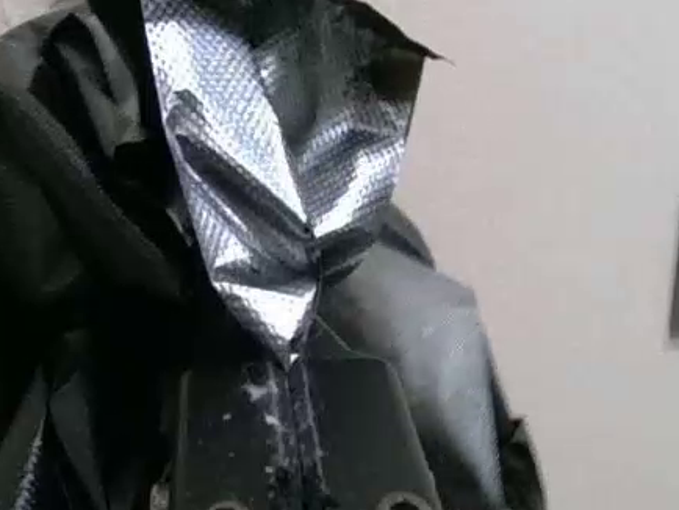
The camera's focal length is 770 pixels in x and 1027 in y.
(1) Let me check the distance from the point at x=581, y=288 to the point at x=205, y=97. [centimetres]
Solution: 46 centimetres
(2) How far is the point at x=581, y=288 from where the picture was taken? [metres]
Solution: 0.56 metres
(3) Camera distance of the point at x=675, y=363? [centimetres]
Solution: 65 centimetres
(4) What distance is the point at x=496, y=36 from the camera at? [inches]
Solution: 19 inches
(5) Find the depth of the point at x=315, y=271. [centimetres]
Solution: 15 centimetres
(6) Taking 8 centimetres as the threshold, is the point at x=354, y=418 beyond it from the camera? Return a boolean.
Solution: true
